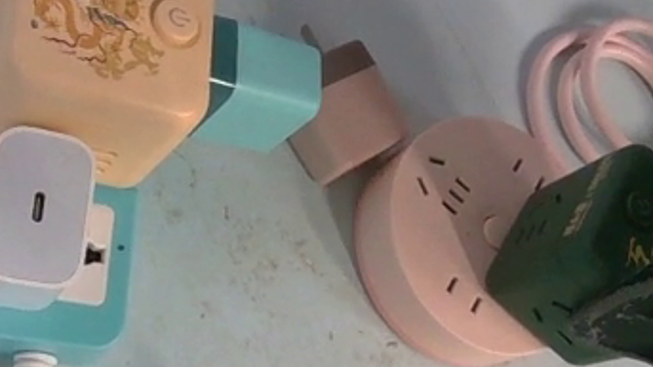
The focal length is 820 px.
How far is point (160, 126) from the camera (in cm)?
22.3
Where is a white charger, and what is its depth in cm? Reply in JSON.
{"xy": [40, 162], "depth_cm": 21.6}
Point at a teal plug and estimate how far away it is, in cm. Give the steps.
Pixel: (265, 63)
Edges: (249, 149), (272, 35)
Span in the image = sqrt((272 - 249)^2 + (149 - 35)^2) = 116 px
Actual span ≈ 3.9 cm
Distance from the camera = focal length * actual span / span in the image = 820 * 3.9 / 116 = 27.6 cm
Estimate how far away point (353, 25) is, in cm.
36.0
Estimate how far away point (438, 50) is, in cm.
37.6
